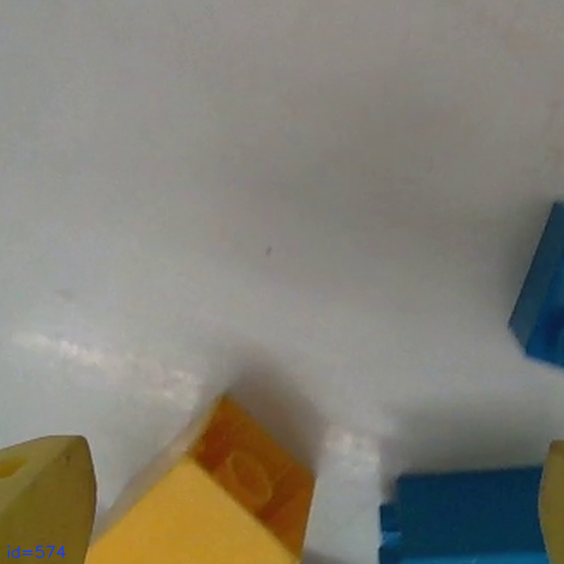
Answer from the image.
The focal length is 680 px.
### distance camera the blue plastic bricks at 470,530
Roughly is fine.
14 cm

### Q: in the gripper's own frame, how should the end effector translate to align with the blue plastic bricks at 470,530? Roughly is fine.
right 3 cm, down 4 cm

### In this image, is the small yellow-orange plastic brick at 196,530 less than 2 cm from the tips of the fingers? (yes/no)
no

